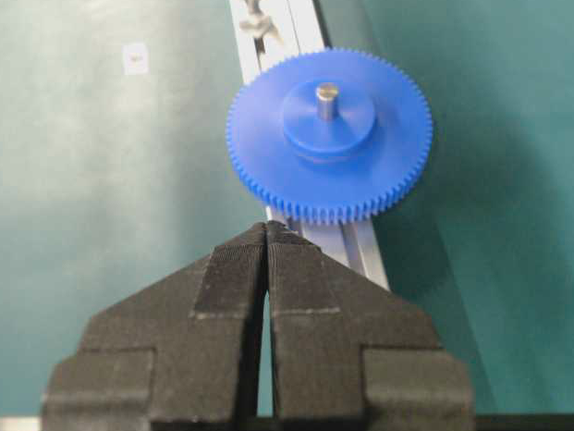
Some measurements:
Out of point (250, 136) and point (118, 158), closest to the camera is point (250, 136).
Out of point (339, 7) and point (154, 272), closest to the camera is point (154, 272).
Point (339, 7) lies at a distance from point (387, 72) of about 0.13 metres.
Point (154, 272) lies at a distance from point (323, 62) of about 0.17 metres.
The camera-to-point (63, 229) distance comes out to 0.39 metres.
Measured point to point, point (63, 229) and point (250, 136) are 0.14 metres apart.
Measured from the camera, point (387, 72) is 0.36 metres away.
